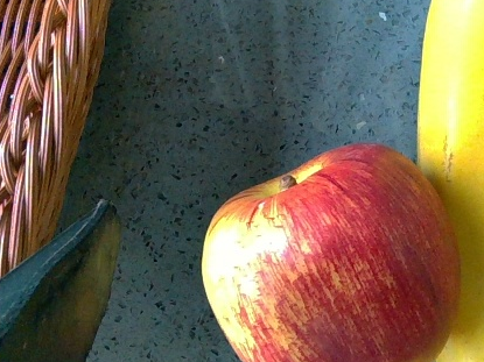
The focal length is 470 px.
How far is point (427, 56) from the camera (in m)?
0.155
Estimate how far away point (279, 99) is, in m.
0.201
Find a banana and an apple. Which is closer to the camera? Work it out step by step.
Banana: pixel (481, 65), depth ≈ 14.6 cm
Apple: pixel (330, 260), depth ≈ 11.0 cm
Depths: 11.0 < 14.6
Closer to the camera: apple
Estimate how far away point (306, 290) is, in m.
0.110
